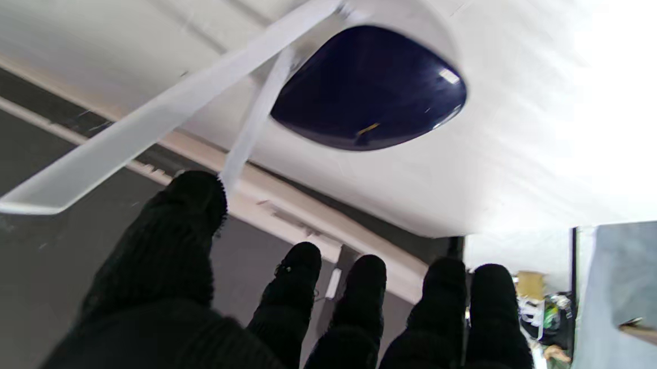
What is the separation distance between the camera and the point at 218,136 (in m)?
0.492

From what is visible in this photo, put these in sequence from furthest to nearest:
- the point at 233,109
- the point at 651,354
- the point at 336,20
the point at 651,354 > the point at 233,109 > the point at 336,20

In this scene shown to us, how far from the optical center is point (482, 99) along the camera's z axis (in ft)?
0.857

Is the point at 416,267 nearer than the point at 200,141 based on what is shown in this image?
No

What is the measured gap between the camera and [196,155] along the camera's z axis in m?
0.562

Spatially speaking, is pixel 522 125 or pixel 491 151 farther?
pixel 491 151

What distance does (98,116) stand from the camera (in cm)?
51.4

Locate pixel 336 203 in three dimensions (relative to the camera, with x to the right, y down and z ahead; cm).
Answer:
(1.7, 3.8, 62.6)

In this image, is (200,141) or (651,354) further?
(651,354)

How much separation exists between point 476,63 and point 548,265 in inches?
45.21

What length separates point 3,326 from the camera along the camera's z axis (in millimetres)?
404

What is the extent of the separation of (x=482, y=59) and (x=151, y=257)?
0.244 m

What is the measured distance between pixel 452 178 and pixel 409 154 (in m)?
0.071

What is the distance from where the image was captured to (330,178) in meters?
0.517

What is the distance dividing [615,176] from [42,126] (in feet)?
2.522

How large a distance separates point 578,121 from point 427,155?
0.143 meters

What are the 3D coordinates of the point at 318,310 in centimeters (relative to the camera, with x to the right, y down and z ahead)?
(-1.9, 24.6, 60.5)

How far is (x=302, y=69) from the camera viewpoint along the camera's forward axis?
0.865ft

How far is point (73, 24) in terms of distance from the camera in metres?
0.323

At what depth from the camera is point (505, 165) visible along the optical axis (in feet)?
1.119

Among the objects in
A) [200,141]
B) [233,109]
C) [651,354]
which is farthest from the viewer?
[651,354]

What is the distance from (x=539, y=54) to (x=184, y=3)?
27.4 centimetres

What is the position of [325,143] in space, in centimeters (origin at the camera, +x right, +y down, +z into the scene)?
(-0.4, -4.9, 36.9)
